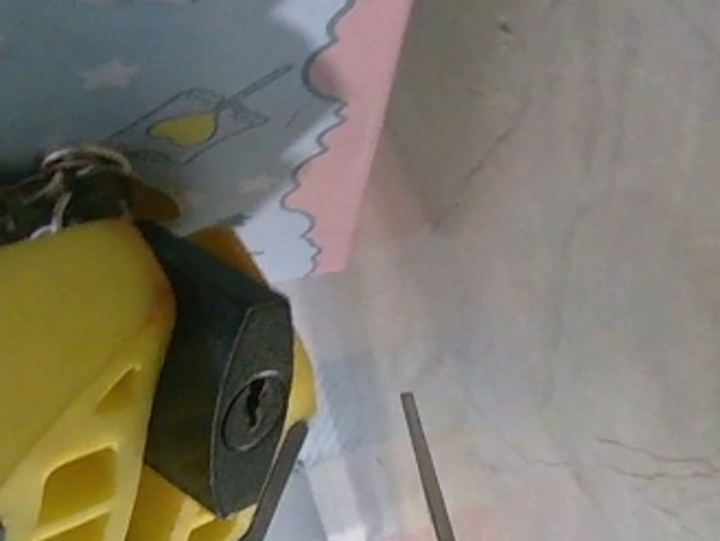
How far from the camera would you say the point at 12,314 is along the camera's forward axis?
0.342 ft

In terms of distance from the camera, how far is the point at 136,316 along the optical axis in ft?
0.344

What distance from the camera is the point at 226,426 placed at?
0.108 m

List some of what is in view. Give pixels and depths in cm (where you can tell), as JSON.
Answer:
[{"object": "pastel cartoon tin", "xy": [108, 1]}, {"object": "key", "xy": [436, 507]}, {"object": "padlock", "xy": [228, 377], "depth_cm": 10.5}]

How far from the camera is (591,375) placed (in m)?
0.123

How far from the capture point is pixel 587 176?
10.8 centimetres

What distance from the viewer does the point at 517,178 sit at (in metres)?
0.130

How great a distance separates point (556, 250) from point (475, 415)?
73mm

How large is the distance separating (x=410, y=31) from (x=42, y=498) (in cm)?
9.9

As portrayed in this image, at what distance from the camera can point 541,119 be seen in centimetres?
11.6

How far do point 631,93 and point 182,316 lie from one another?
5.9cm

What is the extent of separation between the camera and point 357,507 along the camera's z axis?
1.440 ft

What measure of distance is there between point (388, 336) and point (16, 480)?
0.515 ft

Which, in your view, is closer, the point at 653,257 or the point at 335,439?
the point at 653,257

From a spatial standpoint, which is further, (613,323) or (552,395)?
(552,395)

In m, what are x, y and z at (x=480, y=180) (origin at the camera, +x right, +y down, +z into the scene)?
(0.021, -0.015, 0.145)

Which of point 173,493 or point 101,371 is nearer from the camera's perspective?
point 101,371

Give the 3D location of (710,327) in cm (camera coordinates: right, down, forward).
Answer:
(3.8, 0.6, 9.0)
